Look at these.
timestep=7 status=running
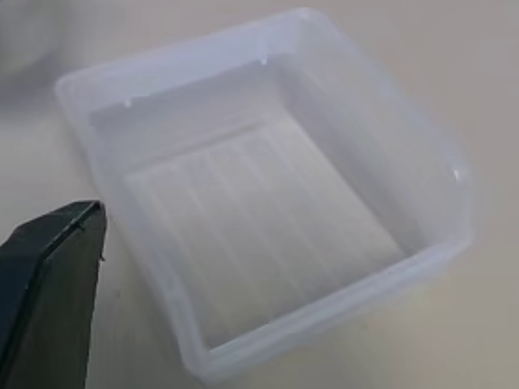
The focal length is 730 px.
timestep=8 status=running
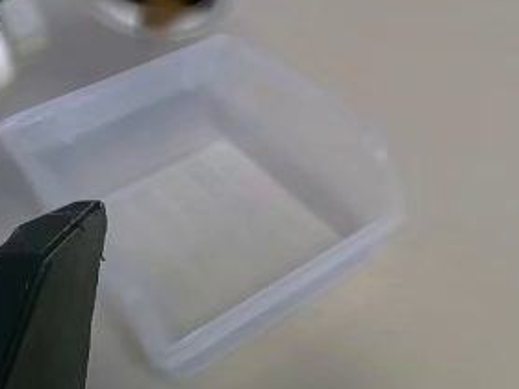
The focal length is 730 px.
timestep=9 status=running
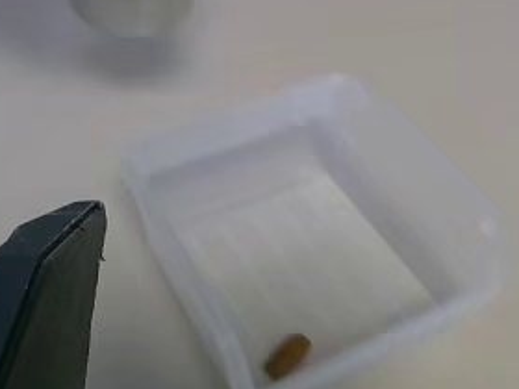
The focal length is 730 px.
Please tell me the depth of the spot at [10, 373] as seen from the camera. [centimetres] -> Roughly 8.4 centimetres.
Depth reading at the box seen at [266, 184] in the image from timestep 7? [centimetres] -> Roughly 27.7 centimetres.
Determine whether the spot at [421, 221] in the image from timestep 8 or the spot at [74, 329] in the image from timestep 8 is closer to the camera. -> The spot at [74, 329] in the image from timestep 8.
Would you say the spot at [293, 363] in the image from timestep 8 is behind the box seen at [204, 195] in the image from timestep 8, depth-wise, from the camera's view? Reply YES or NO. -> NO.
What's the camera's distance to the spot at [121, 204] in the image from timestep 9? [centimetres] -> Roughly 29.8 centimetres.
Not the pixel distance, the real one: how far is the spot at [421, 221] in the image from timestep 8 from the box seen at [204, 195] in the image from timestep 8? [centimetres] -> Roughly 8.5 centimetres.
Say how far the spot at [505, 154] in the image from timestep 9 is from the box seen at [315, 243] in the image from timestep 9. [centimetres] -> Roughly 9.8 centimetres.
